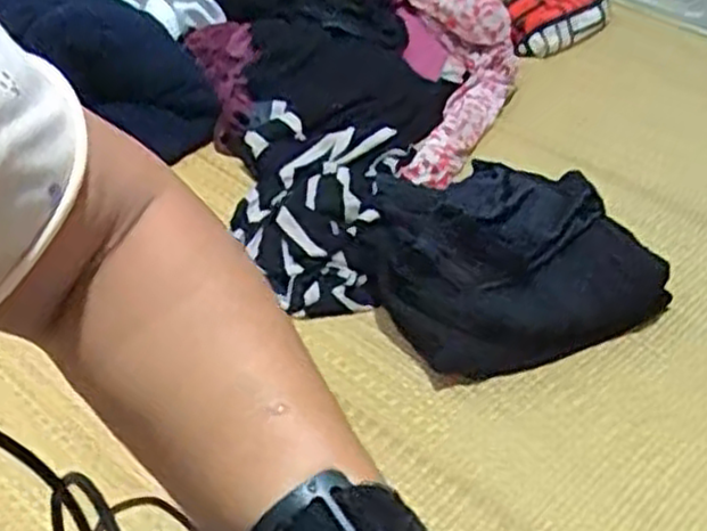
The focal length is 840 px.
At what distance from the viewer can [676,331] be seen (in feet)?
2.51

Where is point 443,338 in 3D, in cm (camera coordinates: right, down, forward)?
(7.3, 6.0, 68.2)

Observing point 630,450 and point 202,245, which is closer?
point 202,245

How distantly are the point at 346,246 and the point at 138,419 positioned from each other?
49.2 cm

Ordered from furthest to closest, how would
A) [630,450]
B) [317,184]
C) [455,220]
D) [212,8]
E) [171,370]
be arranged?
[212,8] > [317,184] > [455,220] > [630,450] > [171,370]

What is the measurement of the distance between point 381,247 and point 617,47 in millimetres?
599

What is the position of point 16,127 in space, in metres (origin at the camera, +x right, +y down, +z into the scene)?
(-0.100, -0.041, 0.255)

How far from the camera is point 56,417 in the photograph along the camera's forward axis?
63.7 cm

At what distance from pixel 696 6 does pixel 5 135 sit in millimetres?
1813

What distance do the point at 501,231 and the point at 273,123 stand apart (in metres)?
0.31

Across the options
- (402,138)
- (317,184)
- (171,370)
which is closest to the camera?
(171,370)

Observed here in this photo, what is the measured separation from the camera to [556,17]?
47.06 inches

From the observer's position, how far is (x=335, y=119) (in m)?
0.95

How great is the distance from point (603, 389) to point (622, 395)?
1.5 centimetres

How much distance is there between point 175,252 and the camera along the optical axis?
12.19 inches

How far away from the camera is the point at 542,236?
0.73 meters

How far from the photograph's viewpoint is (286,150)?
899 millimetres

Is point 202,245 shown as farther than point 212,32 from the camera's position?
No

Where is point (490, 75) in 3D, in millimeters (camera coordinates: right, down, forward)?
(173, -241, 1066)

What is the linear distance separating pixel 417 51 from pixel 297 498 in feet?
2.91

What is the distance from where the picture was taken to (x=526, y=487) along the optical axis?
1.990 feet

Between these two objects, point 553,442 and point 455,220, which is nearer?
point 553,442

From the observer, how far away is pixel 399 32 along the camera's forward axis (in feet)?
3.33
